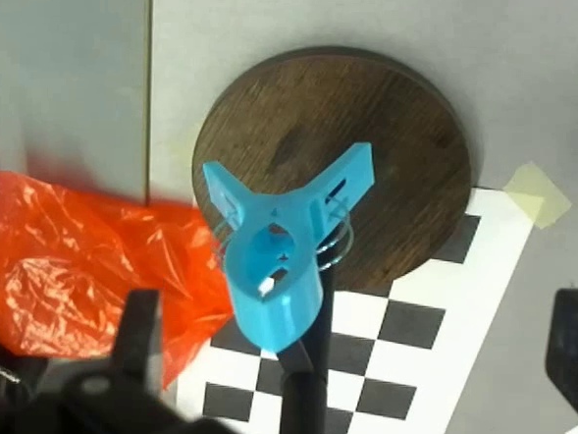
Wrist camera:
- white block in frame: False
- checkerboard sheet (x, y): column 407, row 325
